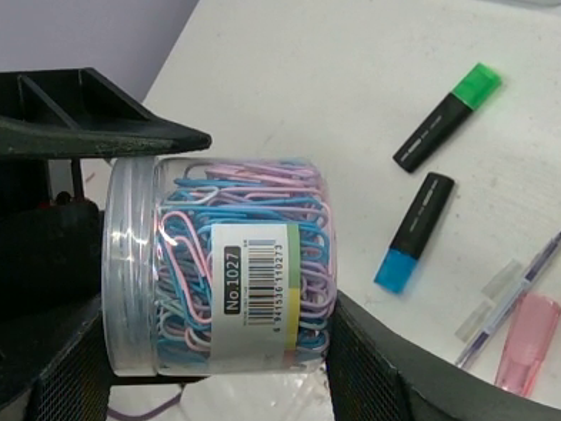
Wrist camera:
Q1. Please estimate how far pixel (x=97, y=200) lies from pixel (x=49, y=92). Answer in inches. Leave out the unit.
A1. 24.9

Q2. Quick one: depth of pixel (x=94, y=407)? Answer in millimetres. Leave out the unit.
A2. 112

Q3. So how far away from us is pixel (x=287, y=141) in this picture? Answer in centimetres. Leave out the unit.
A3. 60.4

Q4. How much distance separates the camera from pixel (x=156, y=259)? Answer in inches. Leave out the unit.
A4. 4.7

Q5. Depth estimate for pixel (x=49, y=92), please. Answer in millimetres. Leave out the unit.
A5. 170

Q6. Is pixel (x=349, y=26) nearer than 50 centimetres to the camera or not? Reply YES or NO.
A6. NO

